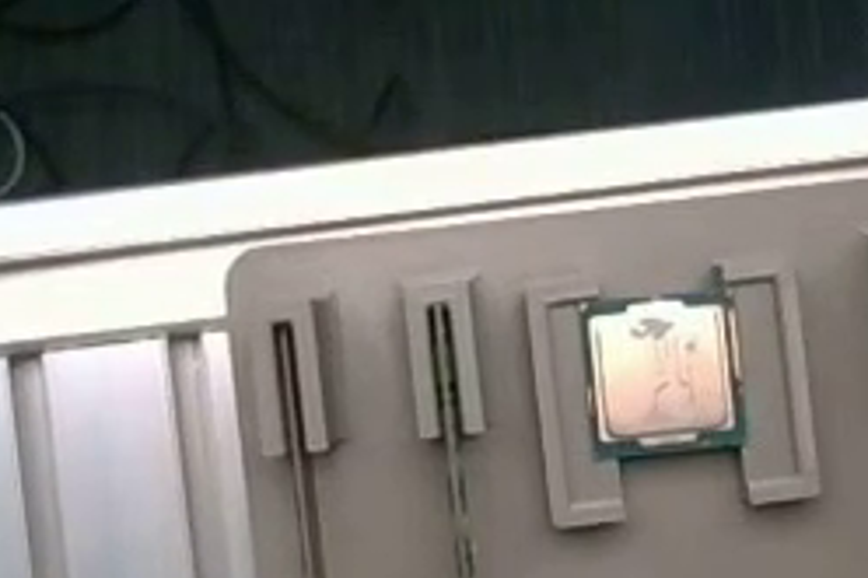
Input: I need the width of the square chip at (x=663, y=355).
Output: Around 3.5 cm, I'd say.
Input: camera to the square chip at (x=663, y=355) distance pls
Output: 33.0 cm, roughly.
